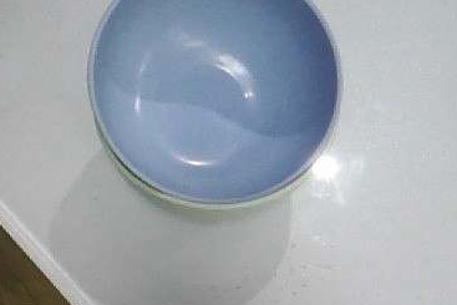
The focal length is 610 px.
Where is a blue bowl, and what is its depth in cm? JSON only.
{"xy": [213, 81], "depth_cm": 37.9}
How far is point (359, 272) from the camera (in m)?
0.357
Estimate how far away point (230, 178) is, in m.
0.362
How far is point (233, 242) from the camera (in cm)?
36.7
